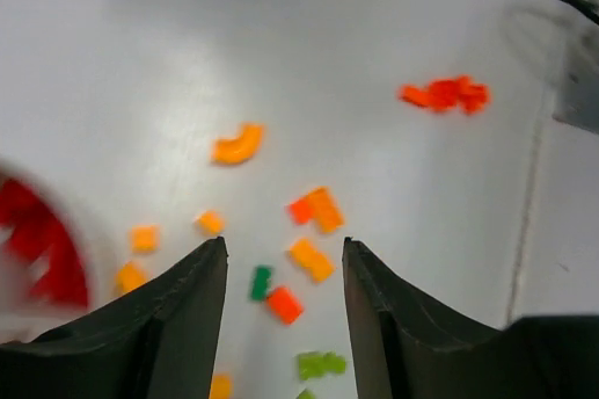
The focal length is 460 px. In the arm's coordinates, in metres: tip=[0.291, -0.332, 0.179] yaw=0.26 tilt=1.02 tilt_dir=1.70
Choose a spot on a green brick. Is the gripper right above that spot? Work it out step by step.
Green brick: pixel (261, 276)
Going straight down, the gripper lands at: (241, 255)
Gap right in the image: about 0.014 m
Gap up in the image: about -0.015 m
Image right, in the arm's axes = (cos(yaw), sin(yaw)) = (cos(0.26), sin(0.26)) = (0.966, 0.257)
Image up, in the arm's axes = (-sin(yaw), cos(yaw)) = (-0.257, 0.966)
Move = gap right * image right + gap up * image up = 0.014 * (0.966, 0.257) + (-0.015) * (-0.257, 0.966) = (0.017, -0.011) m
New position = tip + move = (0.291, -0.332) + (0.017, -0.011) = (0.308, -0.343) m
Distance to move = sqrt(0.017^2 + (-0.011)^2) = 0.02025 m
Lined up (within 0.02 m)? 0.02025 >= 0.02, so no
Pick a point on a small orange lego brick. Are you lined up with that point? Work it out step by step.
Small orange lego brick: pixel (282, 302)
Going straight down, the gripper lands at: (241, 255)
Gap right in the image: about 0.028 m
Gap up in the image: about -0.032 m
Image right, in the arm's axes = (cos(yaw), sin(yaw)) = (cos(0.26), sin(0.26)) = (0.966, 0.257)
Image up, in the arm's axes = (-sin(yaw), cos(yaw)) = (-0.257, 0.966)
Move = gap right * image right + gap up * image up = 0.028 * (0.966, 0.257) + (-0.032) * (-0.257, 0.966) = (0.035, -0.024) m
New position = tip + move = (0.291, -0.332) + (0.035, -0.024) = (0.326, -0.356) m
Distance to move = sqrt(0.035^2 + (-0.024)^2) = 0.042 m
Lined up (within 0.02 m)? 0.042 >= 0.02, so no
